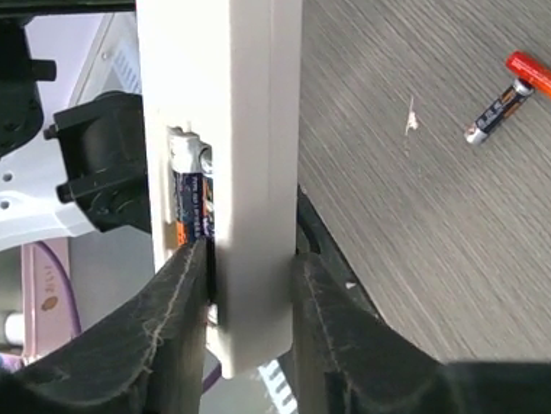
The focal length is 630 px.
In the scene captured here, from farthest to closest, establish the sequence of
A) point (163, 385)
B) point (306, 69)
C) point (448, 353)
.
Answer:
point (306, 69)
point (448, 353)
point (163, 385)

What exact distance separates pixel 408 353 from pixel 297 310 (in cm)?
5.0

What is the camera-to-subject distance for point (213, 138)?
0.421ft

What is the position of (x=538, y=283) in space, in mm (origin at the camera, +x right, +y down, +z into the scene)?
(135, 39, 324)

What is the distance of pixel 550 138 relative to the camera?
319 millimetres

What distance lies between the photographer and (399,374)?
7.6 centimetres

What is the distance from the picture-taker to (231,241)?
0.135 metres

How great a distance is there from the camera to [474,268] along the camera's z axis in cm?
35.2

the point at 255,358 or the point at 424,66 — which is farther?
the point at 424,66

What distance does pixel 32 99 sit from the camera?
28.8cm

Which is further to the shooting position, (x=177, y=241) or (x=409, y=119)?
(x=409, y=119)

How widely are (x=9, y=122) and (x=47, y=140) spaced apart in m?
0.110

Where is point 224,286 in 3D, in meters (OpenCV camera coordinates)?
(-0.012, 0.018, 0.140)

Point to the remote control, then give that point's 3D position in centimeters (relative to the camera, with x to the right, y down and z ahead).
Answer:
(225, 55), at (-0.9, -2.8, 11.6)

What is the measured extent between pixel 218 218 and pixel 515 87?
0.796ft

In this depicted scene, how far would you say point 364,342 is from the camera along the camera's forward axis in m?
0.088

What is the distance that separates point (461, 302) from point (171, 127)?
263mm

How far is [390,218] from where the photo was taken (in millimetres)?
397
